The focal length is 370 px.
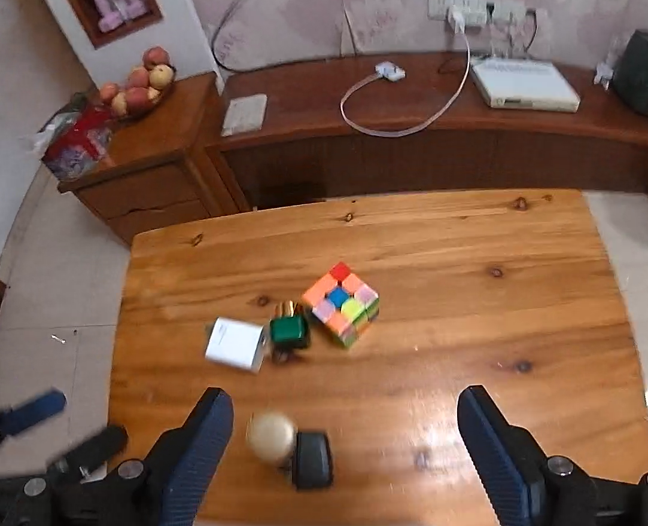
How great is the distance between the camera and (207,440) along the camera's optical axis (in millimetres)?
89

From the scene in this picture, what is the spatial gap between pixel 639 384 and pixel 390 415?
0.302 metres

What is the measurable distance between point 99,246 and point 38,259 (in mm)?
472

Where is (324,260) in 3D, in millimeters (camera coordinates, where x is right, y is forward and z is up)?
(0, 427, 2)

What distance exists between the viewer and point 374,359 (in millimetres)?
363

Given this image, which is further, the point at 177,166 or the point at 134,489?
the point at 177,166

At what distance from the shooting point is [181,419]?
1.178 ft

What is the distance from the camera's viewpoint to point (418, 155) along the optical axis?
3.443 feet

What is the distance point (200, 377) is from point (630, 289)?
132.7 centimetres

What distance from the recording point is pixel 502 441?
0.254ft

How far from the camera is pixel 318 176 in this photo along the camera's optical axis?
1.158 m

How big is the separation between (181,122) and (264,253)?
2.246 feet

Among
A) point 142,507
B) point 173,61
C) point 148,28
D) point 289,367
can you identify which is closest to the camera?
point 142,507

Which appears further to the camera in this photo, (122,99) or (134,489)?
(122,99)

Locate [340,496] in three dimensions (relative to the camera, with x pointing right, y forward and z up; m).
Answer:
(0.013, 0.301, -0.221)

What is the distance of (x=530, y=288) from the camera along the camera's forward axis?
0.372 metres

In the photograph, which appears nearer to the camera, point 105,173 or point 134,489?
point 134,489

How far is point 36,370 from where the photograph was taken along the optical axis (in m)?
1.155

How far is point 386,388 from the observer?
1.138 feet

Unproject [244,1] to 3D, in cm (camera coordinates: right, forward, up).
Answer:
(-26.4, 94.3, 83.9)

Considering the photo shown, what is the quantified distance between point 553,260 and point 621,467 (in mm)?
260

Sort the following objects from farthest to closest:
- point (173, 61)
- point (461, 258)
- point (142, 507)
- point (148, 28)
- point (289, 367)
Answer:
1. point (173, 61)
2. point (148, 28)
3. point (461, 258)
4. point (289, 367)
5. point (142, 507)

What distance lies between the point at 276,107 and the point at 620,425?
110.8cm
